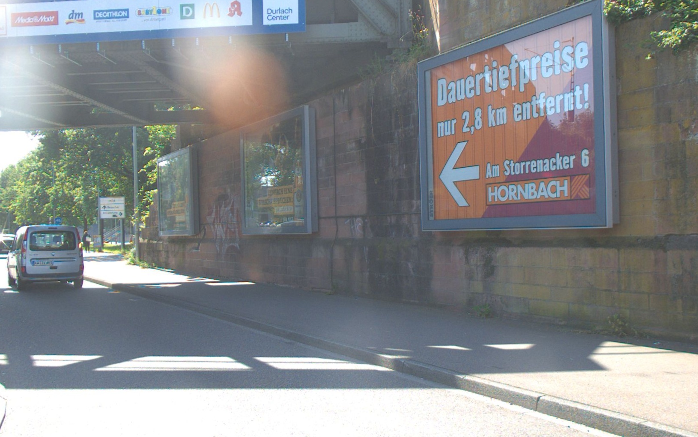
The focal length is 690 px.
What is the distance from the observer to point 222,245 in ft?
70.1

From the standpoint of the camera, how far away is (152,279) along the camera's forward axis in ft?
78.4

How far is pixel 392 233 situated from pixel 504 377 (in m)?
6.55

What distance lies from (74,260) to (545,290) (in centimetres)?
1410

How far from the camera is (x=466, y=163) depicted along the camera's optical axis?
11192 millimetres

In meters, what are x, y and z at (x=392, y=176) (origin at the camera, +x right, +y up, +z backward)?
(0.84, 0.78, -13.48)

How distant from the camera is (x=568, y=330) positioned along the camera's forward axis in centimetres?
960

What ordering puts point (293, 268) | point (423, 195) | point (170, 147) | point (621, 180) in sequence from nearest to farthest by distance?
point (621, 180) → point (423, 195) → point (293, 268) → point (170, 147)

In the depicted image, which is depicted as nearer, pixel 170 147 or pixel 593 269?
pixel 593 269

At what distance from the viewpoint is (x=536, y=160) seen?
9.87 metres

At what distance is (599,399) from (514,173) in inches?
184

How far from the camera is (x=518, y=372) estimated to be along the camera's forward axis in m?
7.26

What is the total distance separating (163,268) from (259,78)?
11.1m

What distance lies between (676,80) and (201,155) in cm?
1722

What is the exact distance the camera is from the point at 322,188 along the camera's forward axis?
15.9m

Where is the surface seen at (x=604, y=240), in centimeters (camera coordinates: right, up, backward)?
(341, -28, -919)

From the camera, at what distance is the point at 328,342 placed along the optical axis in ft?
31.7

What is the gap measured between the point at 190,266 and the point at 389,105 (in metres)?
12.9

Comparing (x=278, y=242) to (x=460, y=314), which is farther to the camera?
(x=278, y=242)

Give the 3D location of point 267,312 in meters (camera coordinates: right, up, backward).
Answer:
(-1.57, -1.73, -13.32)

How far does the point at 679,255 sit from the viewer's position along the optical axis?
8.18 metres

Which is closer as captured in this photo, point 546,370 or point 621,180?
point 546,370

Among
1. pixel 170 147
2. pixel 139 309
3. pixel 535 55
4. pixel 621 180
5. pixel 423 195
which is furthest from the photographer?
pixel 170 147
